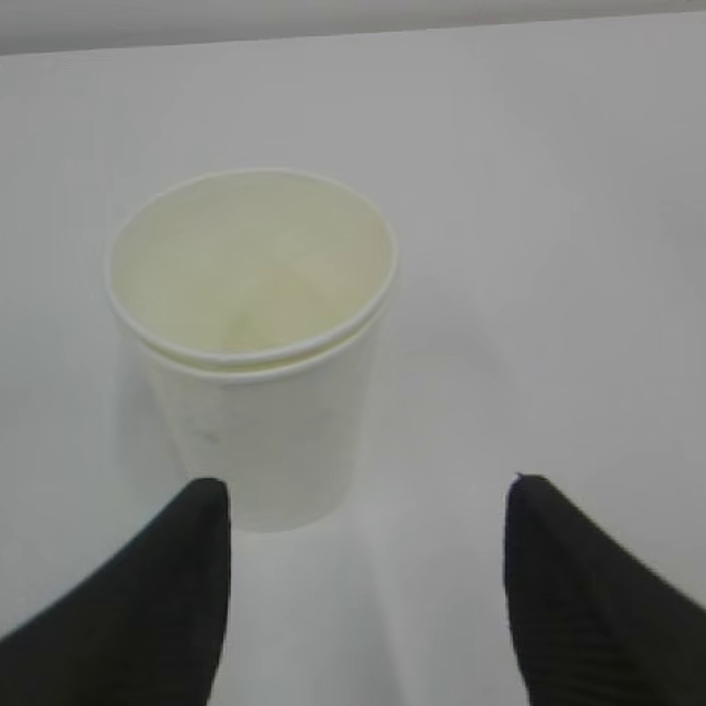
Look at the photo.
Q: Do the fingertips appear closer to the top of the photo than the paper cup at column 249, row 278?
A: no
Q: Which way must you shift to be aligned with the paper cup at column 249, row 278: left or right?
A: left
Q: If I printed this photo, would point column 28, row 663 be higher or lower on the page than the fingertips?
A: lower
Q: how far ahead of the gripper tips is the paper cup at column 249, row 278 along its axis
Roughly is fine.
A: 11 cm
